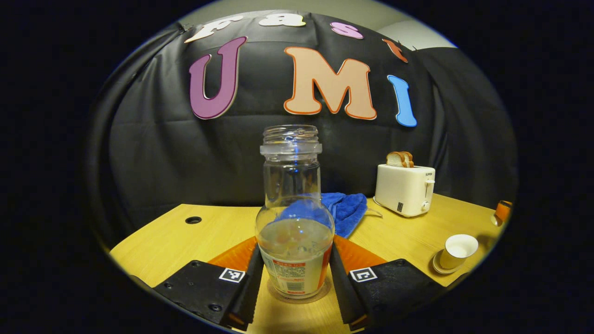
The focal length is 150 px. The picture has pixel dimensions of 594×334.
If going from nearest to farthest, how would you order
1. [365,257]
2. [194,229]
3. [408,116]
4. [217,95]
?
1. [365,257]
2. [194,229]
3. [217,95]
4. [408,116]

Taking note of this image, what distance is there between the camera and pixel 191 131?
37.7cm

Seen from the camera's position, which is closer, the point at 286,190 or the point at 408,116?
the point at 286,190

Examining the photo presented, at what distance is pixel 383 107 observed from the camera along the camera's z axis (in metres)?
0.45

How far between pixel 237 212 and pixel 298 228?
14.94 inches

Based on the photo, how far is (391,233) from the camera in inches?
10.34

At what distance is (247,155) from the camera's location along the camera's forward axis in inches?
16.59

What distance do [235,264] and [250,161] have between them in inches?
14.77

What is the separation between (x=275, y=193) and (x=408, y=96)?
0.77 m

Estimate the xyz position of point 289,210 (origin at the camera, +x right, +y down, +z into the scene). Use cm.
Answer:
(-0.4, 2.9, 9.2)

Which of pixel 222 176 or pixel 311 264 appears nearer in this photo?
pixel 311 264

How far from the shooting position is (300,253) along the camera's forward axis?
0.08 meters

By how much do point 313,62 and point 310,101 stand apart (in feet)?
0.61

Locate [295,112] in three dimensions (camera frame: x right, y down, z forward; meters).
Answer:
(-0.001, -0.202, 0.411)

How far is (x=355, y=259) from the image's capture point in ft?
0.28

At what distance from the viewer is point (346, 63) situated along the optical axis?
1.290 ft

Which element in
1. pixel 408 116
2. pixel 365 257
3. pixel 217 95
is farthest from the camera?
pixel 408 116

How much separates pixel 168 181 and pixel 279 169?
0.54 meters

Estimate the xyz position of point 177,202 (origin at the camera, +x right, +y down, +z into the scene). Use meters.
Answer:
(-0.441, 0.129, 0.415)

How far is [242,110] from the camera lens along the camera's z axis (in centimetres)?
38.9

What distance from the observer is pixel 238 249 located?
0.10 metres

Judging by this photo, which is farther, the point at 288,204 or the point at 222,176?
the point at 222,176

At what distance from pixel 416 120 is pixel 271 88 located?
629mm
